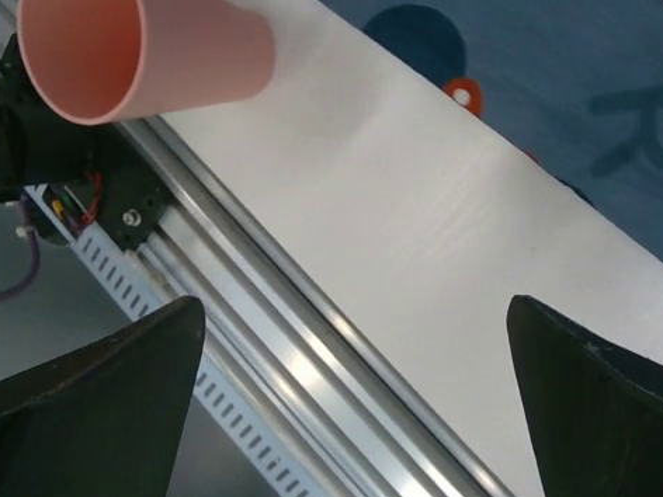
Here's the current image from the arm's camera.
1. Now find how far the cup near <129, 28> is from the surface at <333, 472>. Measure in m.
The real-world distance between the surface at <333, 472> and the cup near <129, 28> is approximately 0.333 metres.
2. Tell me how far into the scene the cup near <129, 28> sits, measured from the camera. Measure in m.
The cup near <129, 28> has a depth from the camera of 0.324 metres.
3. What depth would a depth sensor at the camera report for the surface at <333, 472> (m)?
The surface at <333, 472> has a depth from the camera of 0.418 metres.
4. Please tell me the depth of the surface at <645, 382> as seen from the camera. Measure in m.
The surface at <645, 382> is at a depth of 0.086 metres.
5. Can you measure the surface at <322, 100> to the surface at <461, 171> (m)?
The surface at <322, 100> and the surface at <461, 171> sit about 0.103 metres from each other.
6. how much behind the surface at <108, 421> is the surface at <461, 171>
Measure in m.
From the viewpoint, the surface at <461, 171> is farther than the surface at <108, 421> by approximately 0.226 metres.
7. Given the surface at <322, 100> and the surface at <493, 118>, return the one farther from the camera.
In terms of distance to the camera, between the surface at <322, 100> and the surface at <493, 118> the larger belongs to the surface at <322, 100>.
